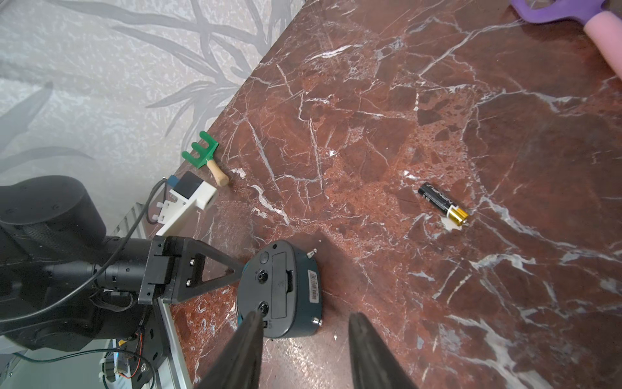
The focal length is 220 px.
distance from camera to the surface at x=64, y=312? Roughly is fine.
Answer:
That's 267 mm.
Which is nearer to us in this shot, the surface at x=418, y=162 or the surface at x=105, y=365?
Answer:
That's the surface at x=418, y=162.
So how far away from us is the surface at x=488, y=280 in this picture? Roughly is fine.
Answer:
The camera is 184 mm from the surface at x=488, y=280.
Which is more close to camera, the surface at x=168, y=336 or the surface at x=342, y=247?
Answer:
The surface at x=342, y=247 is in front.
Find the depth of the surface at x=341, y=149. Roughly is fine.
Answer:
Its depth is about 318 mm.
